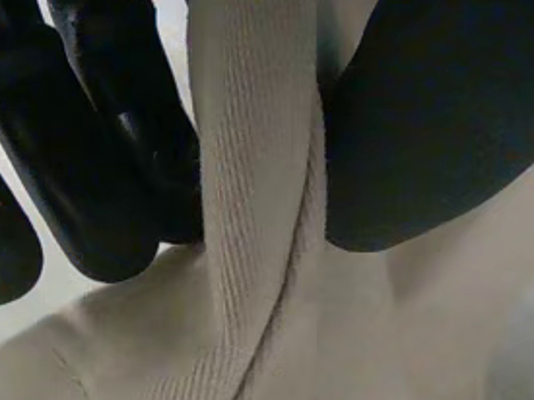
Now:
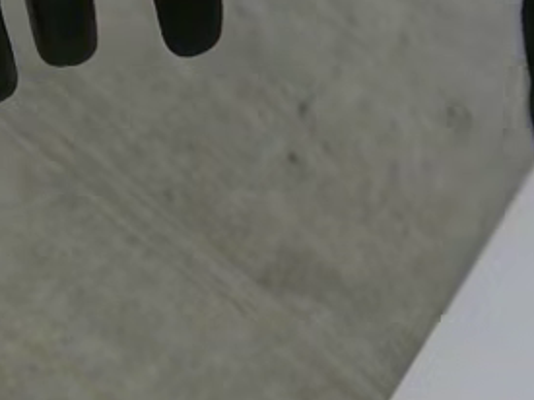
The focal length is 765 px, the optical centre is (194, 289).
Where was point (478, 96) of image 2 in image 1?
out of view
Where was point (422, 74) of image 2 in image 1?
out of view
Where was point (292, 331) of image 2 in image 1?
out of view
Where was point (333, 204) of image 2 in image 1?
out of view
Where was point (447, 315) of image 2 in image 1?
out of view
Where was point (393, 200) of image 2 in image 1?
out of view
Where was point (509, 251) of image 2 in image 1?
out of view
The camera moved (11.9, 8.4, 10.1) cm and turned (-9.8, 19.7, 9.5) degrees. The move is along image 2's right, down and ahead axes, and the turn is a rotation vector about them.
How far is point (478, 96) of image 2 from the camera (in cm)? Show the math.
Same point in image 1: out of view, so can't triangulate
Depth ≈ 58.1 cm
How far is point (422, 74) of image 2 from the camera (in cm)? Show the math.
Same point in image 1: out of view, so can't triangulate
Depth ≈ 57.3 cm
